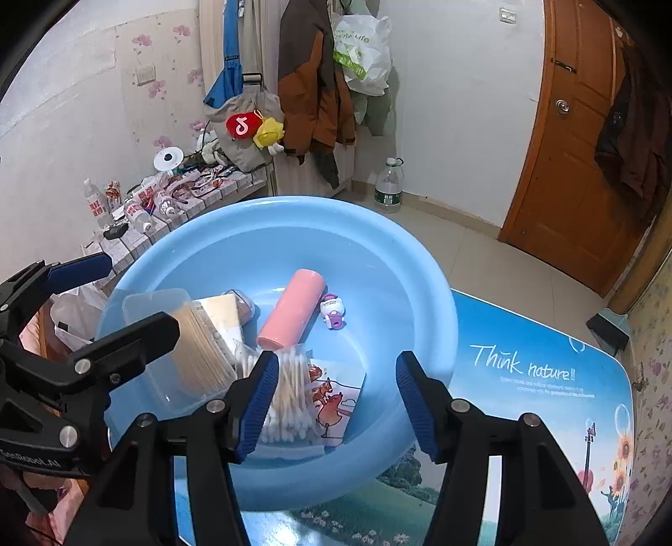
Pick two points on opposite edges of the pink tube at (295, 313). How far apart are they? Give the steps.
Physical span ≈ 3.3 cm
Edge pixels: (277, 303), (308, 320)
Span in pixels = √((308 − 277)² + (320 − 303)²) = 35 px
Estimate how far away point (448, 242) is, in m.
1.261
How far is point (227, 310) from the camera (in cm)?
20.3
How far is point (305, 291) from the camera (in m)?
0.242
